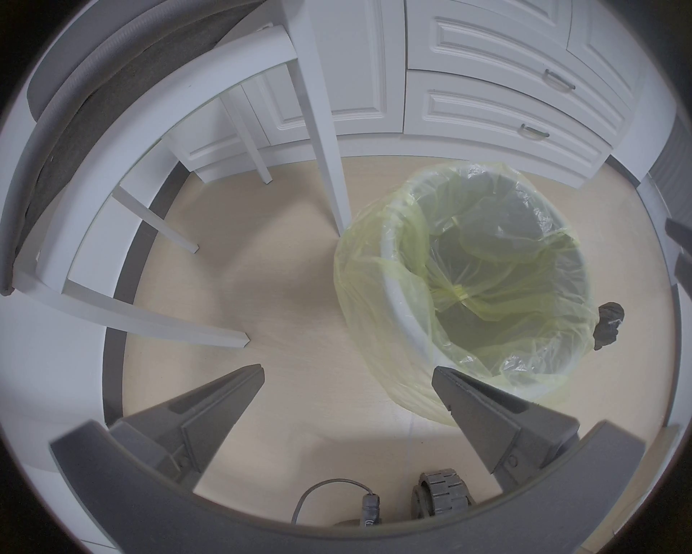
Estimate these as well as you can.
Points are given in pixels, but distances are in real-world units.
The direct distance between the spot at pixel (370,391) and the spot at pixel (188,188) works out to 105.9 cm.
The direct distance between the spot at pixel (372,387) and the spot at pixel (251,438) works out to 29.0 cm.
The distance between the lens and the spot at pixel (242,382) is 7.1 cm.
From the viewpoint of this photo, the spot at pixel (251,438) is 29.7 cm away.
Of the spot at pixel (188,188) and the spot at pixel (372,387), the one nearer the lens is the spot at pixel (372,387).
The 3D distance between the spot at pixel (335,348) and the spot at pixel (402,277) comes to 26.3 cm.
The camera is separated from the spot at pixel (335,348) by 34.8 cm.
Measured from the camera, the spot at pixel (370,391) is 31.1 cm away.
